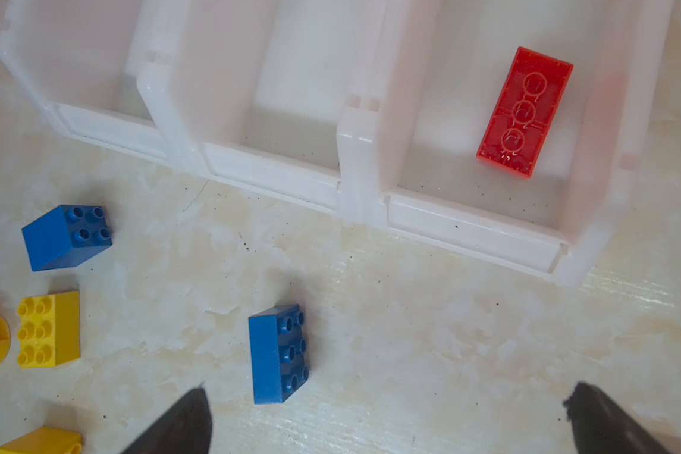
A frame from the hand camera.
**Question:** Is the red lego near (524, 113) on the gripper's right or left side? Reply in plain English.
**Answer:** The red lego near (524, 113) is positioned to the gripper's right.

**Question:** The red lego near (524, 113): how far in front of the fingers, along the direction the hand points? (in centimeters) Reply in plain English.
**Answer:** Along the gripper's pointing direction, the red lego near (524, 113) lies ahead of the fingertips by 15.7 cm.

